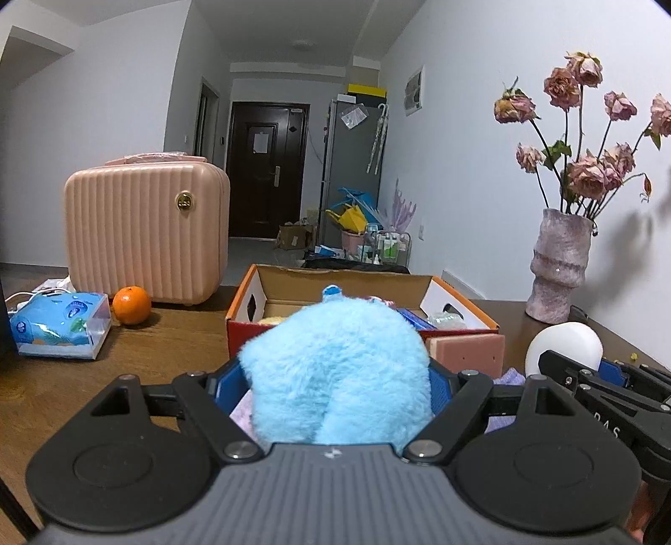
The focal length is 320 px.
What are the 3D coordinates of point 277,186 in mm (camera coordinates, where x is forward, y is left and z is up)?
(4570, 868, 1291)

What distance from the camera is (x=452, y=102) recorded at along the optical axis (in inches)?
57.90

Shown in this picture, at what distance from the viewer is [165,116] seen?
213.7cm

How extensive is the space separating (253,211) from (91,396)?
4.619 metres

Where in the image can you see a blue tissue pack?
[60, 325]

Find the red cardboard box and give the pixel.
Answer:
(245,302)

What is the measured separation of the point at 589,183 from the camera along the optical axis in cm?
35.9

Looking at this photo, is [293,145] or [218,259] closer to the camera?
[218,259]

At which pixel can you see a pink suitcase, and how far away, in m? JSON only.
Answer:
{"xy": [146, 235], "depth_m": 0.426}

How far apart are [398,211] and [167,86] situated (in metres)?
2.237

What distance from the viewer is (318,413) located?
0.101 m

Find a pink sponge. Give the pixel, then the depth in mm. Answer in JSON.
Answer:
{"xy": [467, 351], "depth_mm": 308}

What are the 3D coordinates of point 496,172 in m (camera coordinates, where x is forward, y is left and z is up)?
(1.128, -0.658, 0.412)

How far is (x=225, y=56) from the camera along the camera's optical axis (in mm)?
3344

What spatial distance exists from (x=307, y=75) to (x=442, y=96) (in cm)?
314.7

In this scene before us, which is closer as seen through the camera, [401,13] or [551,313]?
[551,313]

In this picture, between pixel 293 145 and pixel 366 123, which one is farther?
pixel 293 145

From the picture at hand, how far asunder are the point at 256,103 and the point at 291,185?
141.0cm

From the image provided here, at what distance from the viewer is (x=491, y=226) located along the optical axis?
3.849 feet

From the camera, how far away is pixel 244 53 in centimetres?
335.5

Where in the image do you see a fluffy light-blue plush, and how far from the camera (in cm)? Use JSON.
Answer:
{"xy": [338, 370], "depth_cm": 10.9}

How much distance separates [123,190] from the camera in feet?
1.309
